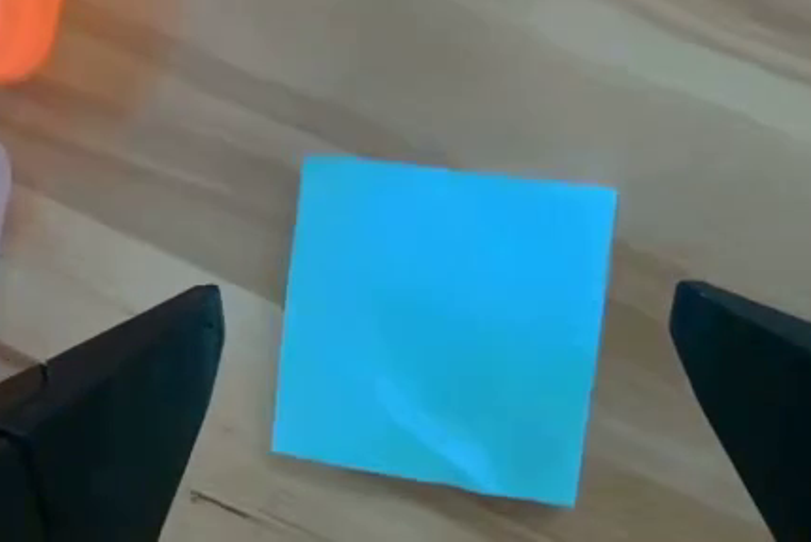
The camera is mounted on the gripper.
### How broad is the light-blue square notepad at column 444, row 325? Tell me briefly.
About 78 millimeters across.

### Depth reading at the light-blue square notepad at column 444, row 325? Tell me briefly.
Somewhere near 151 millimeters.

